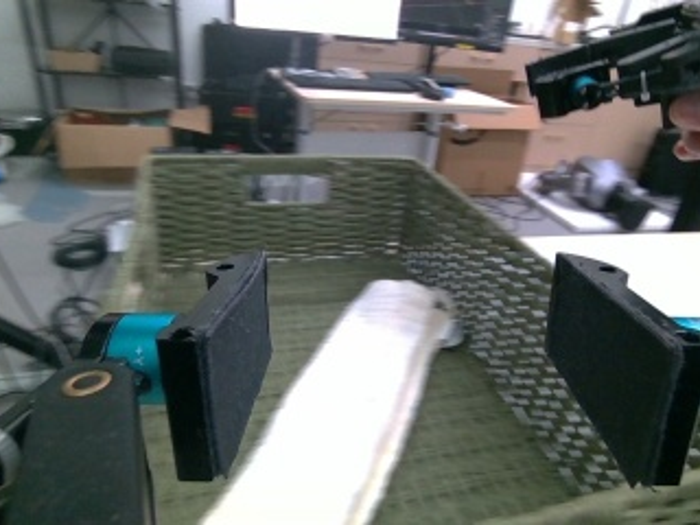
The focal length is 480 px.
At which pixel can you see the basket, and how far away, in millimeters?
(488,274), 355 millimeters

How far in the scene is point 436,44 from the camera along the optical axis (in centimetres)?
191.5

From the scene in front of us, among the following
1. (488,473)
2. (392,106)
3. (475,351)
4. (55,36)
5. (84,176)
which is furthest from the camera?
(55,36)

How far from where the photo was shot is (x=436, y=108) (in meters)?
1.64

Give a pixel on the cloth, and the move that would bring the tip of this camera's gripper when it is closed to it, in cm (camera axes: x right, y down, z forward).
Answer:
(357,403), offset (-0.8, 8.5, 19.8)

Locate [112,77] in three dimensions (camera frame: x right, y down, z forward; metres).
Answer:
(-1.359, -1.061, 2.747)

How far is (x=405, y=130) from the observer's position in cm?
218.1

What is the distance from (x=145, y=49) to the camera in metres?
2.70

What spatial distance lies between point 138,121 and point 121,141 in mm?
228

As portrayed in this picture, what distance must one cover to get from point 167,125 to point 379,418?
7.935 ft

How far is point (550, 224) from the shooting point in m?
2.45

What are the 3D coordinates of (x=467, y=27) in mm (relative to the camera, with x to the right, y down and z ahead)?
(474, -951, 1898)

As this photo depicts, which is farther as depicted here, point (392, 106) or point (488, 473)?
point (392, 106)

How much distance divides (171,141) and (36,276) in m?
1.00

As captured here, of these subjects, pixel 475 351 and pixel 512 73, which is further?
pixel 512 73

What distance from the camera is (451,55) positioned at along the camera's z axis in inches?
95.65

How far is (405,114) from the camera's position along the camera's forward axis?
7.086 ft

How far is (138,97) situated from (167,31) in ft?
1.35

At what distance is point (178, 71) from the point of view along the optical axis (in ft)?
9.02
